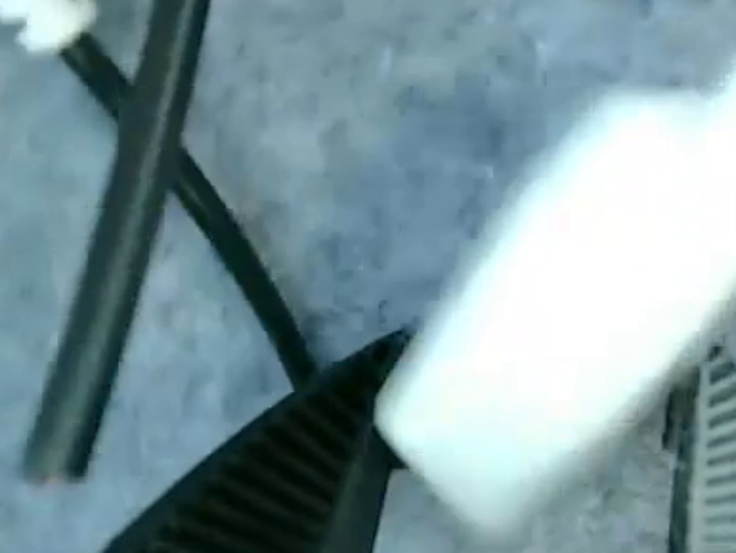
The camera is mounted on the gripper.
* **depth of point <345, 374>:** 119 millimetres.
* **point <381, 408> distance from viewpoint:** 109 millimetres.
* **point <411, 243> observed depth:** 115 millimetres.
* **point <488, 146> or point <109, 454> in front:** Point <488, 146>.
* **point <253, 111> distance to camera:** 109 millimetres.
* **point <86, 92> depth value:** 111 millimetres.
